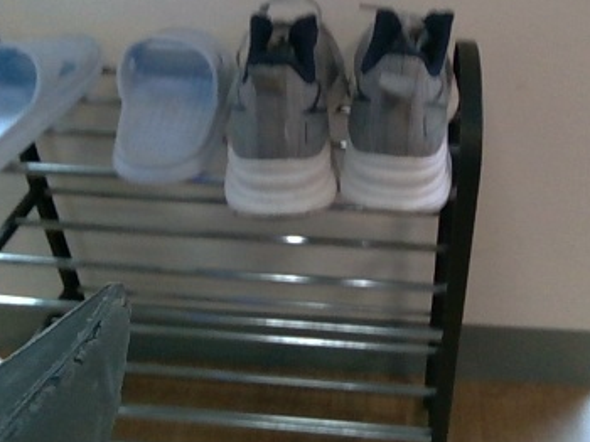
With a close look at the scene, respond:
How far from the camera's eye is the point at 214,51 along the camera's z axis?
1.679 feet

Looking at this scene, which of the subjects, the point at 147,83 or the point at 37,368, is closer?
the point at 37,368

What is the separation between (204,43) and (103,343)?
449mm

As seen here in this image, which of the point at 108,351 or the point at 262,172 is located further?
the point at 262,172

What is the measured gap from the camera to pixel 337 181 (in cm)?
52.9

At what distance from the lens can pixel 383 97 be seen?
1.509ft

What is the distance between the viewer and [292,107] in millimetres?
466

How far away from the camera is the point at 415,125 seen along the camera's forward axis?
1.524ft

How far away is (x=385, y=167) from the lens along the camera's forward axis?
0.491 meters

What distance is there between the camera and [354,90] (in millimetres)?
484

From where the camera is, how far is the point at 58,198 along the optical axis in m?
0.810

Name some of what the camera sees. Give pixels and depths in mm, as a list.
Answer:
- rack (455, 253): 497 mm

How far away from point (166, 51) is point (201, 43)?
0.033 metres

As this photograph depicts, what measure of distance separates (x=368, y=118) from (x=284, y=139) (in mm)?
62

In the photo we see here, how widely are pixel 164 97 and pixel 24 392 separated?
18.83 inches

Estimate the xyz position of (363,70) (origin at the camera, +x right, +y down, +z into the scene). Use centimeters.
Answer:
(4.9, -10.7, 46.8)

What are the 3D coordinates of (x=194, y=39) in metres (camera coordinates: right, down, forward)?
(-0.076, -0.139, 0.510)
